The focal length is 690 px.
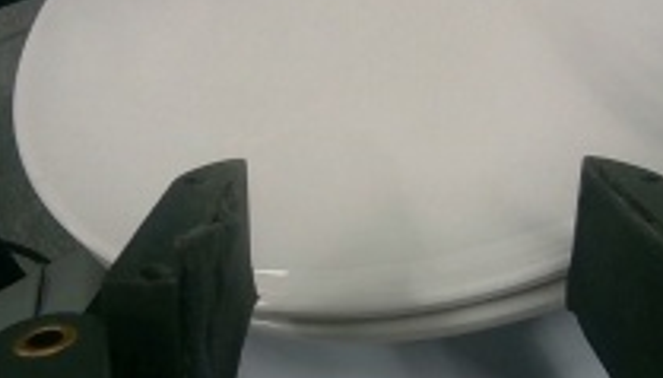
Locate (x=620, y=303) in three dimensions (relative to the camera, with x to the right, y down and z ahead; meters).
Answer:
(0.034, 0.013, 0.080)

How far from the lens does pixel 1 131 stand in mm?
1268

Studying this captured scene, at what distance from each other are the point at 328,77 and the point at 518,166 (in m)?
0.06

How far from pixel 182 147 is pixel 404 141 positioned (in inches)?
2.20

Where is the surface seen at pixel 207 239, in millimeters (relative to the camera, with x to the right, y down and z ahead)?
(-13, 5, 76)

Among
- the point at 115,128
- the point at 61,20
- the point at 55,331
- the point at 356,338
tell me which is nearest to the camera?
the point at 55,331

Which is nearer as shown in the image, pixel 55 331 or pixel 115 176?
pixel 55 331

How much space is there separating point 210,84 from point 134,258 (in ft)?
0.41

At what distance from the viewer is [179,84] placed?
19.1cm

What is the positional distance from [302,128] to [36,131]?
0.07 meters

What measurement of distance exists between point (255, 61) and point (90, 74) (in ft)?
0.15

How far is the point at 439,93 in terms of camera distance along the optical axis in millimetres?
167

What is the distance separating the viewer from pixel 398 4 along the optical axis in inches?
7.50

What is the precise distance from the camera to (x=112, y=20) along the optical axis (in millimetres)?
203

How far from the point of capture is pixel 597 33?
0.16m

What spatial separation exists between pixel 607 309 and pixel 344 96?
0.10 metres

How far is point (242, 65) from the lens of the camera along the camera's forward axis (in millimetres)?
192

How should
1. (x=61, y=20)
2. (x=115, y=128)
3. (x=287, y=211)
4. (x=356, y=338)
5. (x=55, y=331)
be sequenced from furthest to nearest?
(x=61, y=20) → (x=115, y=128) → (x=287, y=211) → (x=356, y=338) → (x=55, y=331)

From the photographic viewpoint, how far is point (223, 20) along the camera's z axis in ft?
0.67

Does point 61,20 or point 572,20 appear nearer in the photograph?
point 572,20

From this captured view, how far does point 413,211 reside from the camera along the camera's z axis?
139mm

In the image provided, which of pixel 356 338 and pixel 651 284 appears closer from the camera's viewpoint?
pixel 651 284

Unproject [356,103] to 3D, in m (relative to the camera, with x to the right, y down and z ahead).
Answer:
(0.006, -0.022, 0.172)
